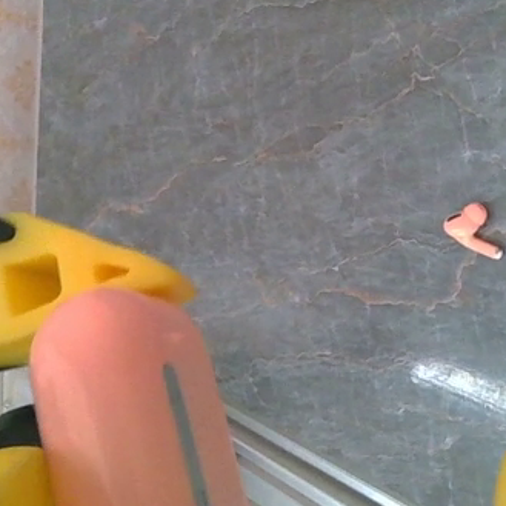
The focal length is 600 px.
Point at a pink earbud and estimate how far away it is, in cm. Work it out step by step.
Pixel: (465, 223)
Opposite edges: (460, 213), (492, 258)
Apparent size = sqrt((492 - 460)**2 + (258 - 213)**2) = 55 px
True size ~ 2.8 cm
Distance from the camera = focal length * true size / apparent size = 600 * 2.8 / 55 = 30.5 cm
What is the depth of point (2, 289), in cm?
11.5
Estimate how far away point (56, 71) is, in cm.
60.4
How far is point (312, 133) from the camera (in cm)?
38.3
